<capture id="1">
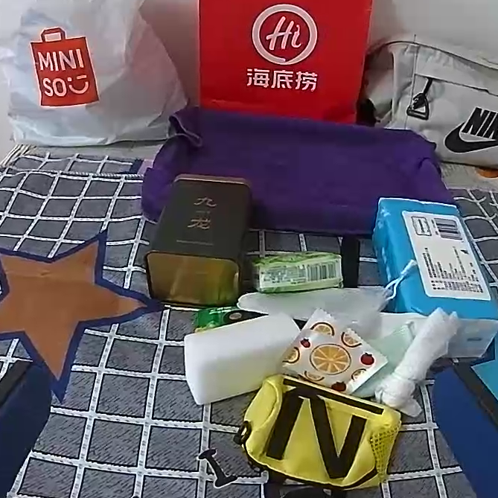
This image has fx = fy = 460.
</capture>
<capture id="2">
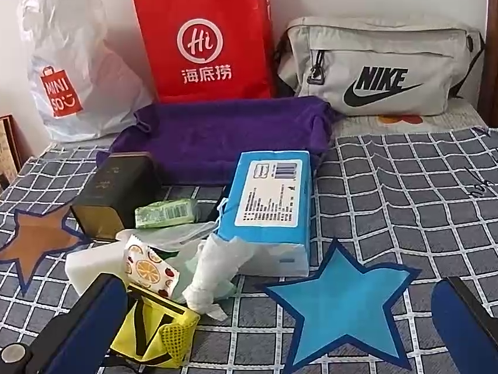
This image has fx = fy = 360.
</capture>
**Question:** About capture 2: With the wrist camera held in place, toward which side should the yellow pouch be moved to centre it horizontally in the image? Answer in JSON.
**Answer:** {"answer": "right"}

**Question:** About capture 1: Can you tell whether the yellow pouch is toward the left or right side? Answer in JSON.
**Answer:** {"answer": "right"}

